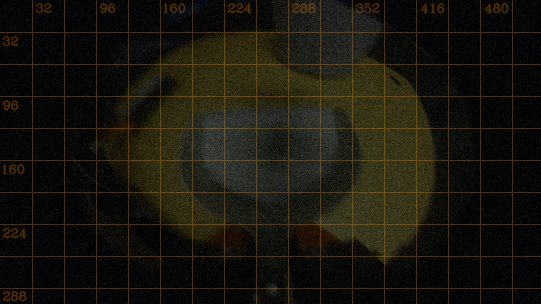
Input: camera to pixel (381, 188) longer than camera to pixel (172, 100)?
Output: No
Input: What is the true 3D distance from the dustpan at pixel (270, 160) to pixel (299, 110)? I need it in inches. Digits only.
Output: 3.2
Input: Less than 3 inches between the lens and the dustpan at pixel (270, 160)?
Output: No
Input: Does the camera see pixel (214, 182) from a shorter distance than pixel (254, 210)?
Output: No
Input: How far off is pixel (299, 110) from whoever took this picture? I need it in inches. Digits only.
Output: 6.4
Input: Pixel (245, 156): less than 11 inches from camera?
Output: Yes
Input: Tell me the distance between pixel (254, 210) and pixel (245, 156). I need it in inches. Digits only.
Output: 2.9
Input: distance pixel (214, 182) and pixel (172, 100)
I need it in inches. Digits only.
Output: 8.3
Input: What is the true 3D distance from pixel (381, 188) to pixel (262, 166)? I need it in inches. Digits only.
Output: 7.0
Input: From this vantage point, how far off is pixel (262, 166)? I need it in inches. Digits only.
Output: 6.4
